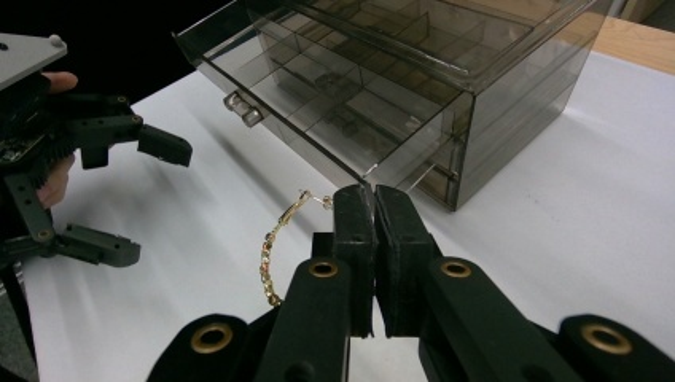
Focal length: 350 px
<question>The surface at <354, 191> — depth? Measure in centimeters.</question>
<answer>10.6 centimeters.</answer>
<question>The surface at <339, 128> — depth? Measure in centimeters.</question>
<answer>29.9 centimeters.</answer>
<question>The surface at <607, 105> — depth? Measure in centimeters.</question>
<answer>27.6 centimeters.</answer>
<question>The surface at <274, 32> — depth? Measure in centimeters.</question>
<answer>28.9 centimeters.</answer>
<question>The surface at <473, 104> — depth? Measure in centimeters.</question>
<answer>16.4 centimeters.</answer>
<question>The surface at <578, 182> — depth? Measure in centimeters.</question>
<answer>24.0 centimeters.</answer>
